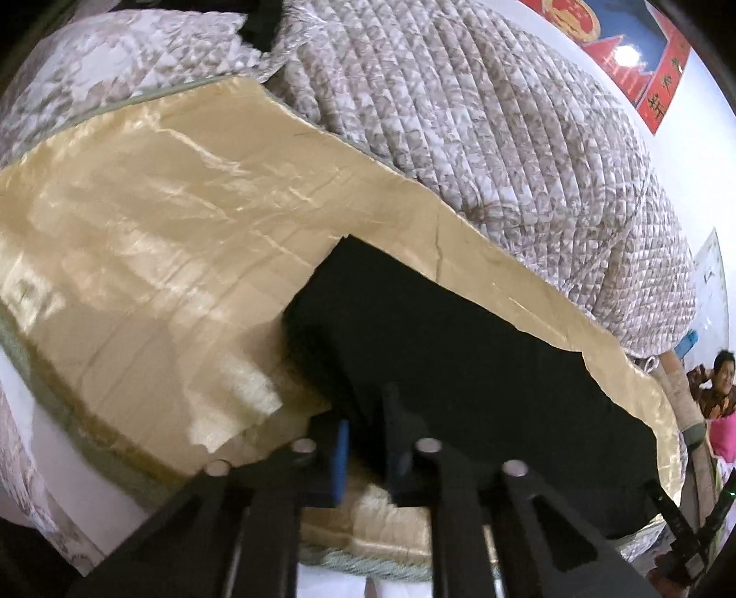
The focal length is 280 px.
Judging from the image, how far is the spot at pixel (273, 125) from the pants near (460, 359)? Tell me briefly. It's about 14.3 inches.
I need to know: is the spot at pixel (269, 259) nearer the camera than the spot at pixel (420, 498) is? no
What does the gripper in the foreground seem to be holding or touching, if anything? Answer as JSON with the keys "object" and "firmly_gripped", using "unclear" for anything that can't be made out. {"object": "edge of the black fabric", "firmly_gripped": "unclear"}
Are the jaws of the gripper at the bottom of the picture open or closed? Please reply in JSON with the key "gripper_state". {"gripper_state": "open"}
So which is further, the spot at pixel (273, 125) or the spot at pixel (450, 484)? Tell me briefly. The farther one is the spot at pixel (273, 125).
How far into the scene is the pants near (460, 359), counting from the camera? Tell me briefly. That's 7.2 inches.
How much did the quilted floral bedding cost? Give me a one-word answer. Unknown
